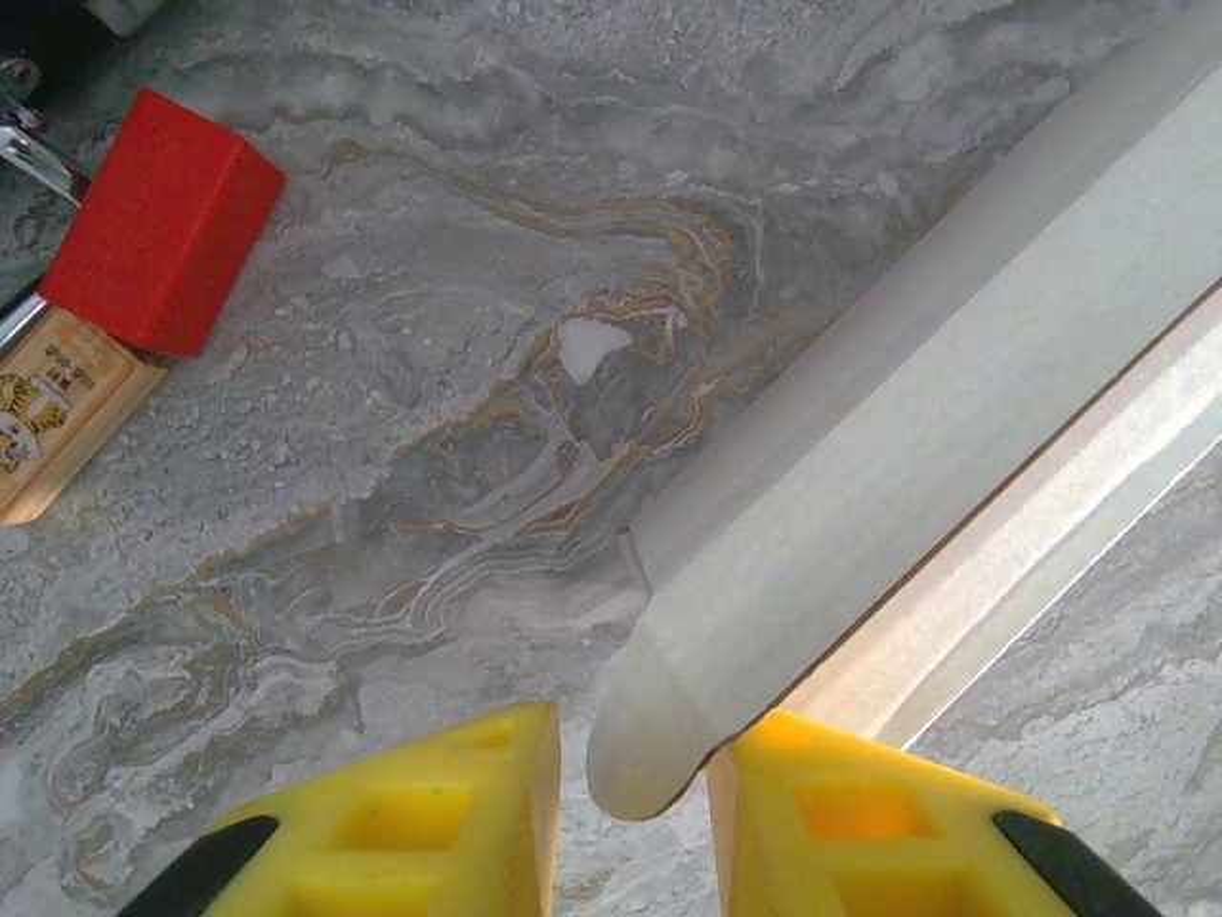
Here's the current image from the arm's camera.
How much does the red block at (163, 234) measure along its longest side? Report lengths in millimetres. 59 millimetres
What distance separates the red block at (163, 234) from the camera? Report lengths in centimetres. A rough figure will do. 19 centimetres
